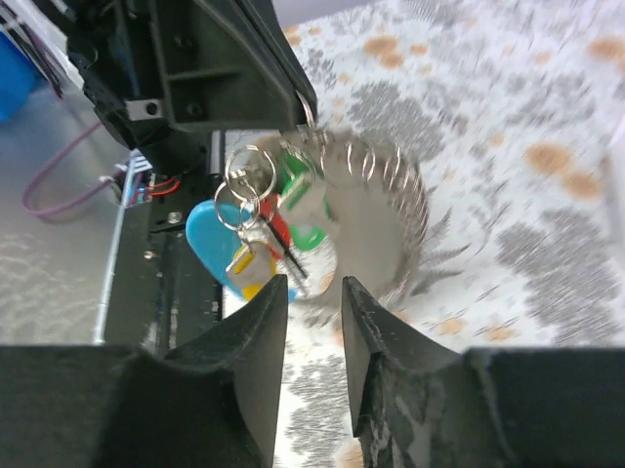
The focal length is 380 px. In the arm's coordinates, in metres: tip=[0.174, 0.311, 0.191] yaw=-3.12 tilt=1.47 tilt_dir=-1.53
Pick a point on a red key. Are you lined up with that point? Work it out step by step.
Red key: pixel (268, 205)
Going straight down, the gripper lands at: (362, 389)
Gap right in the picture: about -0.016 m
Gap up in the picture: about 0.030 m
Picture right, in the arm's axes = (cos(yaw), sin(yaw)) = (cos(-3.12), sin(-3.12)) = (-1.000, -0.022)
Picture up, in the arm's axes = (-sin(yaw), cos(yaw)) = (0.022, -1.000)
Move = gap right * picture right + gap up * picture up = -0.016 * (-1.000, -0.022) + 0.030 * (0.022, -1.000) = (0.017, -0.030) m
Goal = tip + move = (0.174, 0.311) + (0.017, -0.030) = (0.191, 0.281) m
Distance to move = sqrt(0.017^2 + (-0.030)^2) = 0.034 m
Lined up (within 0.02 m)? 0.034 >= 0.02, so no
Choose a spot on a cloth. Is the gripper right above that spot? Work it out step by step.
Cloth: pixel (502, 93)
Going straight down, the gripper lands at: (362, 389)
Gap right in the picture: about 0.180 m
Gap up in the picture: about 0.304 m
Picture right, in the arm's axes = (cos(yaw), sin(yaw)) = (cos(-3.12), sin(-3.12)) = (-1.000, -0.022)
Picture up, in the arm's axes = (-sin(yaw), cos(yaw)) = (0.022, -1.000)
Move = gap right * picture right + gap up * picture up = 0.180 * (-1.000, -0.022) + 0.304 * (0.022, -1.000) = (-0.173, -0.308) m
Goal = tip + move = (0.174, 0.311) + (-0.173, -0.308) = (0.001, 0.003) m
Distance to move = sqrt((-0.173)^2 + (-0.308)^2) = 0.353 m
Lined up (within 0.02 m)? 0.353 >= 0.02, so no
